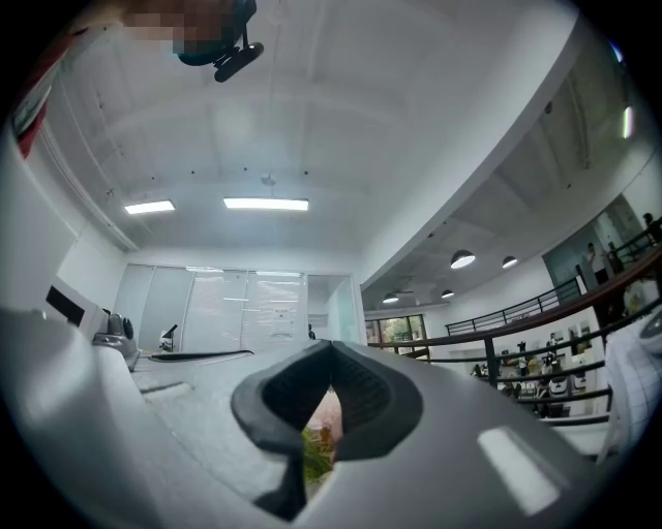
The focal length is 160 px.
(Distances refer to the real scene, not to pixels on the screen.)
How far would I have to move to get from point (253, 177) to point (201, 170) in a straight line?
=> 1.05 metres
Depth-wise, which is further back, point (474, 314) or point (253, 177)?
=> point (474, 314)
How much distance separates the camera from point (201, 170)?
=> 2.10 metres
Tell me the distance between point (474, 314) and point (350, 335).
=> 6.05 metres
Please tell me the depth of point (465, 345) as seen from the camera.
=> 5.18 metres
Let me know the depth of point (350, 335).
=> 3.04 metres
